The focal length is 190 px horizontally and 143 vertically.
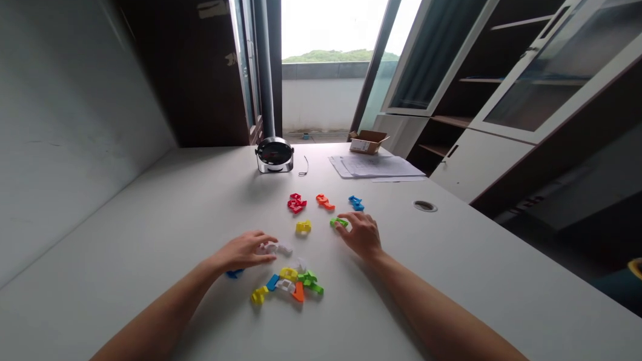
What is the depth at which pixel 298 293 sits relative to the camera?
354mm

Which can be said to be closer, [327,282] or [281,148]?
[327,282]

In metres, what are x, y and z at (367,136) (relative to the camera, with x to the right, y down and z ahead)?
(0.217, -0.291, 1.042)

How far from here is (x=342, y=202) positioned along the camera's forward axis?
0.654m

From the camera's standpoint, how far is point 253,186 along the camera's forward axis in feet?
2.234

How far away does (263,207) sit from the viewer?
0.585 metres

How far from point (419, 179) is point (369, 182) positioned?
8.29 inches

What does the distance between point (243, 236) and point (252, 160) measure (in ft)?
1.949

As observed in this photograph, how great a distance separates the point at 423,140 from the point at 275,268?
8.834 meters

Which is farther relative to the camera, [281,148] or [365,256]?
[281,148]

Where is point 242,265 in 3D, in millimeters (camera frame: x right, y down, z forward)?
(-155, 223, 337)

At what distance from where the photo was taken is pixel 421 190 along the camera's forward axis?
2.509ft

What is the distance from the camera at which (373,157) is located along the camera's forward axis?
997mm

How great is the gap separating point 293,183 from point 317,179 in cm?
10.1

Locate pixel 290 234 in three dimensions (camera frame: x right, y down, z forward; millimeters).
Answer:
(-85, 194, 495)

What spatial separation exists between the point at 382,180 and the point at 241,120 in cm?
81.5

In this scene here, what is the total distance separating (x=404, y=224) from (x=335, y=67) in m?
2.775

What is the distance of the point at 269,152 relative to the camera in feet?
2.331

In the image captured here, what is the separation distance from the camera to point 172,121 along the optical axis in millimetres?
909

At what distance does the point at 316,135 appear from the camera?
3.259 m
